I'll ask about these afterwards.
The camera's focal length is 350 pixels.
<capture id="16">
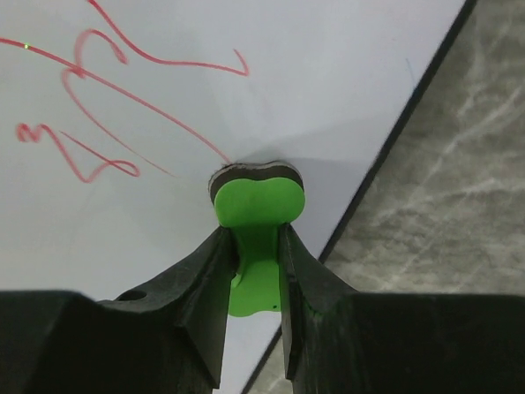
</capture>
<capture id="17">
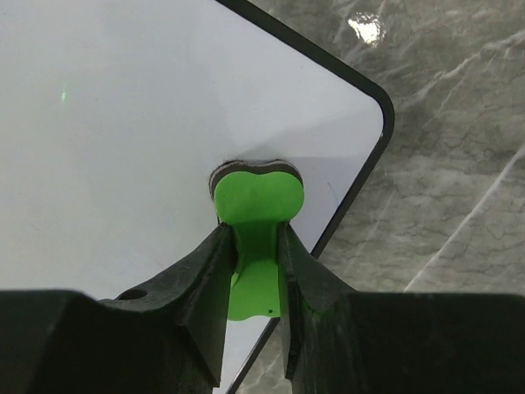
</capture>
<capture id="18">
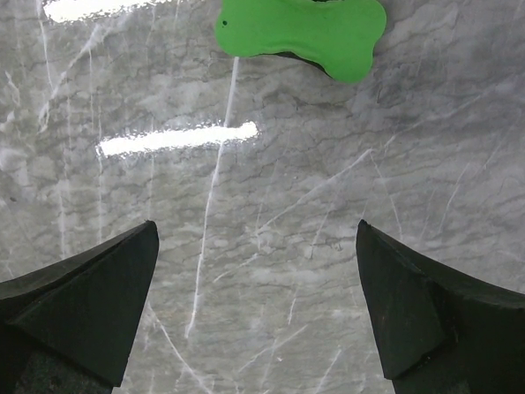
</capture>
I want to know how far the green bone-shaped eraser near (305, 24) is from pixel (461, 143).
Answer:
Straight line: 0.110 m.
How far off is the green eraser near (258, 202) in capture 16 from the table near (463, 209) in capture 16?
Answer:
Roughly 0.153 m.
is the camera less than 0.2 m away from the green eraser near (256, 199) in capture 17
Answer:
Yes.
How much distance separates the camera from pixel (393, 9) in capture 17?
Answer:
Maybe 0.179 m.
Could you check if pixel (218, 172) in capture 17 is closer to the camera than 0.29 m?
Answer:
Yes.
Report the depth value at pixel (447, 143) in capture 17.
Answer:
0.191 m, roughly.
